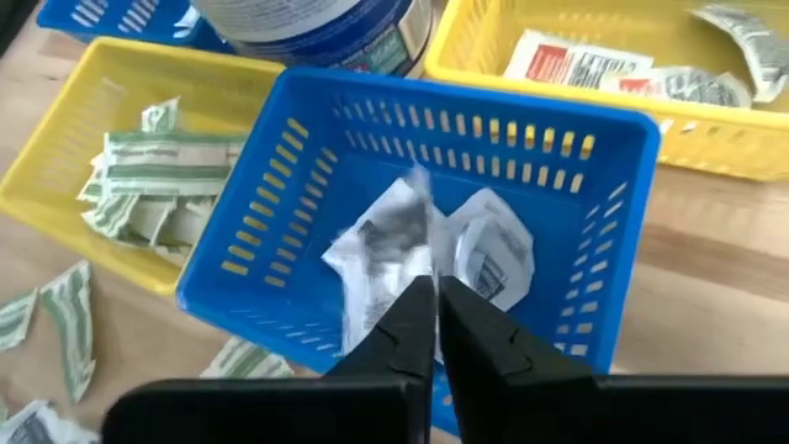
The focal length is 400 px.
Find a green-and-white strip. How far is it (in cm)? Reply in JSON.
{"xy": [67, 291], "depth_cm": 25.3}
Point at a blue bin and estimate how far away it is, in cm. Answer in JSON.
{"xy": [562, 154], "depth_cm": 15.6}
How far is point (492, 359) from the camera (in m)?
0.062
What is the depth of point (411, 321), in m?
0.076
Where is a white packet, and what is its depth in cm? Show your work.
Location: (555, 61)
Opposite edges: (513, 53), (641, 69)
Size in pixels = √((641 − 513)² + (69 − 53)²) = 129 px
Real size ≈ 6.1 cm
Depth = focal length × real size ÷ size in pixels = 400 × 6.1 ÷ 129 = 18.9 cm
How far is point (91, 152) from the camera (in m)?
0.248
